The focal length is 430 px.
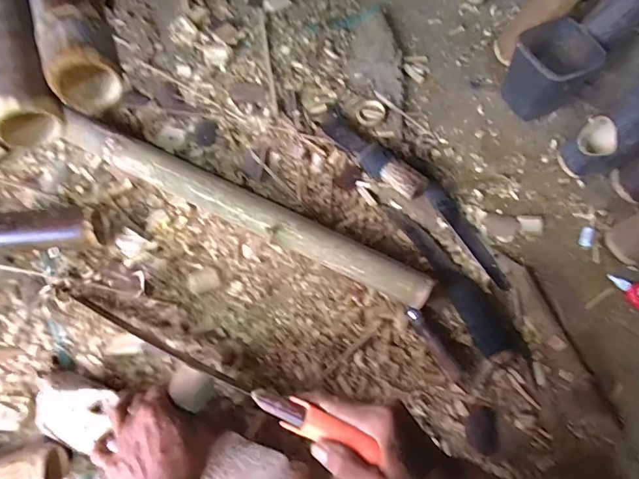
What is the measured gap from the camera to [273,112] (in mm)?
747

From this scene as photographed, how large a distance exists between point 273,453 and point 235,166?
429 mm

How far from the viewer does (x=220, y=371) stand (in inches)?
22.38

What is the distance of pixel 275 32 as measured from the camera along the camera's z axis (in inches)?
32.76

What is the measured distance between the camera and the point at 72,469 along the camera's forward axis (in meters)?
0.532

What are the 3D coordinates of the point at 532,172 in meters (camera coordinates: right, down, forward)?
(0.365, -0.115, 0.719)

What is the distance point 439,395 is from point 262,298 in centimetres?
28.0

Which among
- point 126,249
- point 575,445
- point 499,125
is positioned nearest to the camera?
point 575,445

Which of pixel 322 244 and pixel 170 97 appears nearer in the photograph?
pixel 322 244

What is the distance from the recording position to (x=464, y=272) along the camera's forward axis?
644 mm

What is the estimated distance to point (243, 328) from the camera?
608 millimetres

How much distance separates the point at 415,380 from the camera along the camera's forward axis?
583 mm

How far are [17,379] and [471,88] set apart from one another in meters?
0.854

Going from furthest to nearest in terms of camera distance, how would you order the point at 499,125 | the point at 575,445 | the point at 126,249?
1. the point at 499,125
2. the point at 126,249
3. the point at 575,445

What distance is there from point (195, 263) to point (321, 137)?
0.975ft

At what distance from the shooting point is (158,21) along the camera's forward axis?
847 mm

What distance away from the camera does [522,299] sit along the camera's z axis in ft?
2.039

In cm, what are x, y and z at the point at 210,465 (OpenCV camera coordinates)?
(-12.5, 26.0, 49.9)

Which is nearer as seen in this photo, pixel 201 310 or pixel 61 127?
pixel 61 127

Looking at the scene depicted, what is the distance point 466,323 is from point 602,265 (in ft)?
0.817

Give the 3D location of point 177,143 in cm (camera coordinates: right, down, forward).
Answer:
(-23.4, -15.9, 72.1)

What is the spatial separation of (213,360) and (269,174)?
30.0cm

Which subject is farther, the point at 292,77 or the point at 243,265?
the point at 292,77
